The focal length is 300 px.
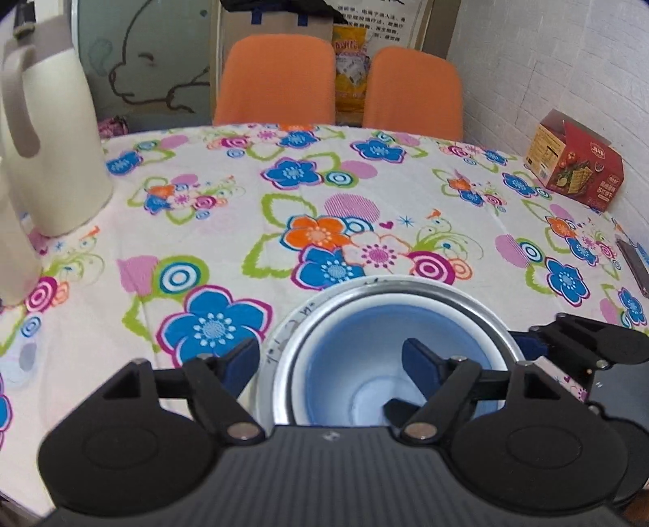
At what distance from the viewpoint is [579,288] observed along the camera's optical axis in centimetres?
30.8

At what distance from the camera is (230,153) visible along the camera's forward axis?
39.8 centimetres

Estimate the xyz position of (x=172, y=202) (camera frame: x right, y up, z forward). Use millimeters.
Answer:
(-189, 77, 309)

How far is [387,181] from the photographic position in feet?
1.30

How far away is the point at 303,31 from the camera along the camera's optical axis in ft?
2.88

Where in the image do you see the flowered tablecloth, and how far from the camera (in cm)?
(325, 195), 35.3 cm

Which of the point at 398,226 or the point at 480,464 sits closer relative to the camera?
the point at 480,464

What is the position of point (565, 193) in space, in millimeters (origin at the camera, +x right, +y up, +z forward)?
(501, 165, 502)

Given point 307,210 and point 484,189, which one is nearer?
point 307,210

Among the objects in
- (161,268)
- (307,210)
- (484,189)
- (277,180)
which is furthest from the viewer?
(484,189)

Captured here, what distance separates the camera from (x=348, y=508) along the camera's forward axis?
0.04 metres

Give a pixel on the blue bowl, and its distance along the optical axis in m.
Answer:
[390, 357], 0.176 m

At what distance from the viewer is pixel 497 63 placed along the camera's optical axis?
815mm

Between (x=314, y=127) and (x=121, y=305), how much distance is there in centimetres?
42.9

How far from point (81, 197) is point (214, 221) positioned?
0.18m

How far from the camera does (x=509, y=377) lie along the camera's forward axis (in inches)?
3.36

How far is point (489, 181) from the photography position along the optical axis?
0.46 meters

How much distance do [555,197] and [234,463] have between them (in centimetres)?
67.5

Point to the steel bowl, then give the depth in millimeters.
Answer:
[284, 357], 143 millimeters
